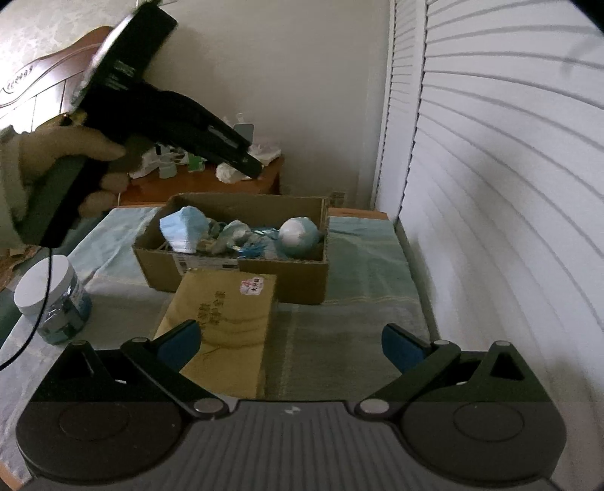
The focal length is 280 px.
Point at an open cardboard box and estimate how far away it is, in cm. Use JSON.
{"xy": [302, 279], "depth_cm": 28.9}
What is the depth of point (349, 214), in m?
0.483
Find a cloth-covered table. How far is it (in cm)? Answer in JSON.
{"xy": [359, 302], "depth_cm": 31.4}
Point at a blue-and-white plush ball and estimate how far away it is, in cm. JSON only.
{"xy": [299, 237], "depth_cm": 31.3}
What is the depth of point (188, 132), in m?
0.166
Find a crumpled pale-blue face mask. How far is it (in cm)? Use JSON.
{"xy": [183, 228], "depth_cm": 27.7}
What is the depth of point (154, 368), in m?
0.070
